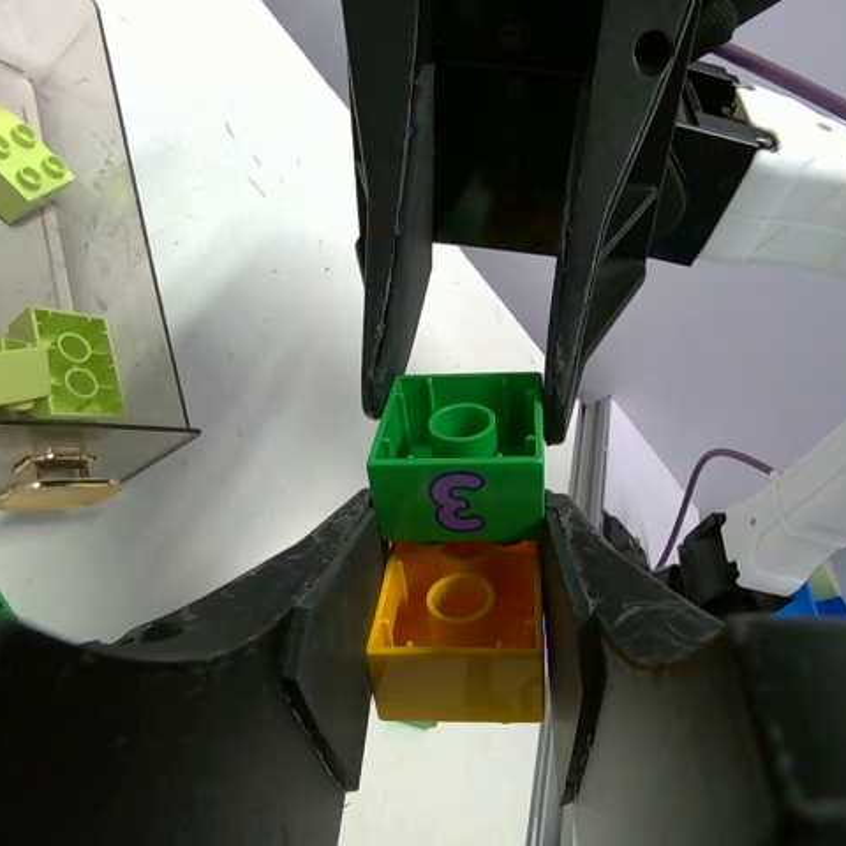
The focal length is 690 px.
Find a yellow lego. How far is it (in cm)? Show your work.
Pixel: (457, 642)
Edges: (455, 543), (455, 719)
Size in the image = 719 - 543 = 176 px
True size ≈ 3.3 cm
Depth = focal length * true size / size in the image = 690 * 3.3 / 176 = 12.9 cm
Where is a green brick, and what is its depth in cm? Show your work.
Pixel: (457, 459)
Edges: (369, 458), (543, 458)
Size in the image = 543 - 369 = 174 px
True size ≈ 3.3 cm
Depth = focal length * true size / size in the image = 690 * 3.3 / 174 = 13.1 cm
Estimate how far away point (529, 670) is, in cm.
11.9
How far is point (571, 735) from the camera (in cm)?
8.4
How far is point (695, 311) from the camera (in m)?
0.740
